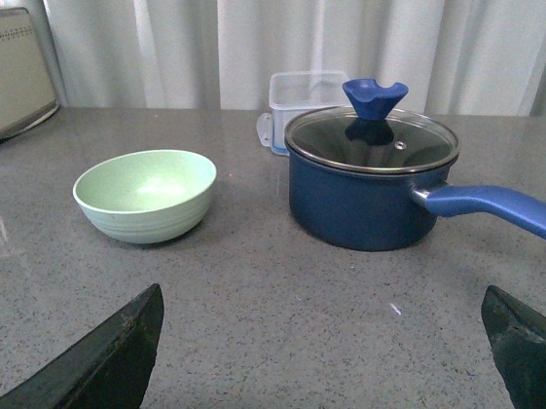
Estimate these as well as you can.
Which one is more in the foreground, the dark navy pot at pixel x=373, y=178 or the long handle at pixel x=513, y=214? The long handle.
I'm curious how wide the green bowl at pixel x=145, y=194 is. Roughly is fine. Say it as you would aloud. One hundred twenty-four millimetres.
